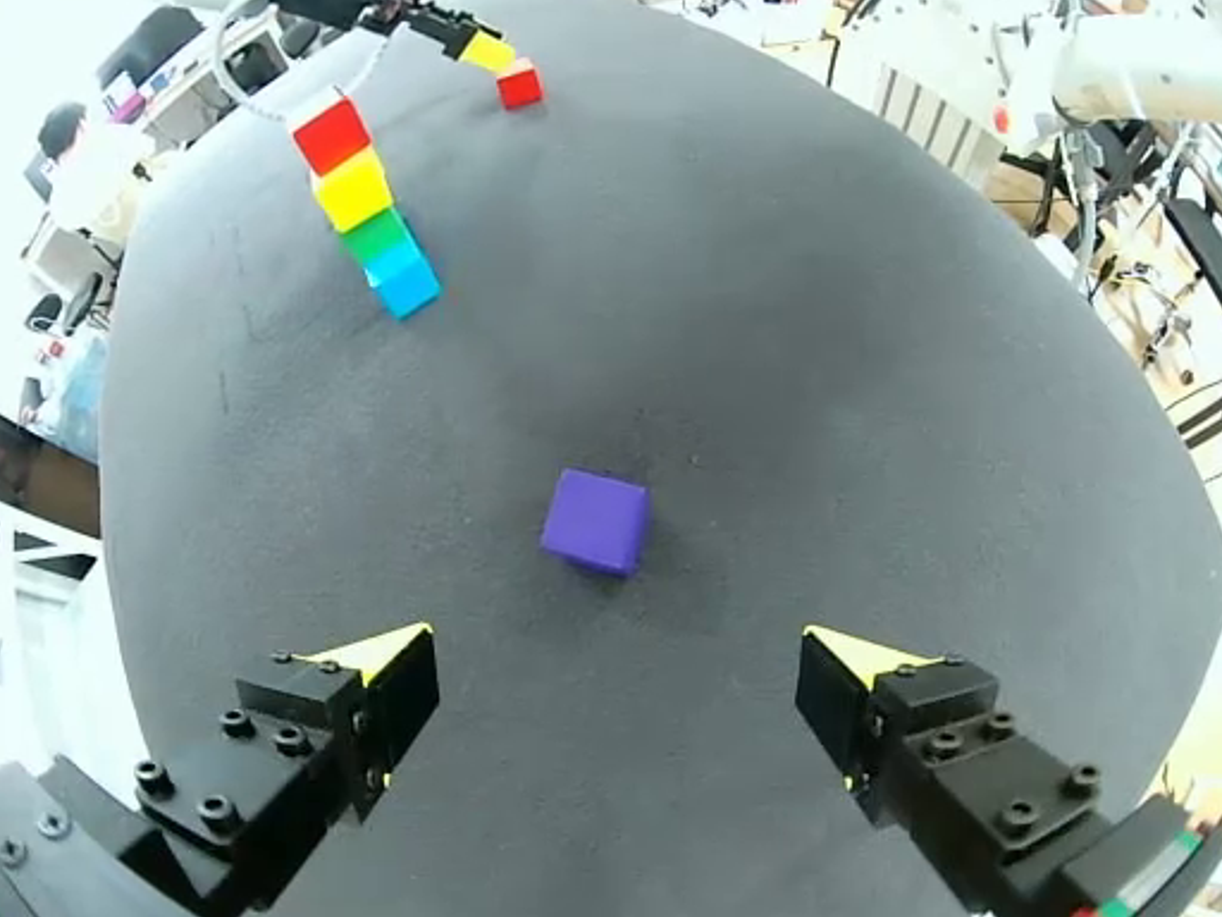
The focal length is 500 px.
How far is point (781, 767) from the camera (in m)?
0.160
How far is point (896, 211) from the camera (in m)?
0.245
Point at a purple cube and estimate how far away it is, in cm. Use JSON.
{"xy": [597, 519], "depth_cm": 17.3}
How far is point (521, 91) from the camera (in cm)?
30.7
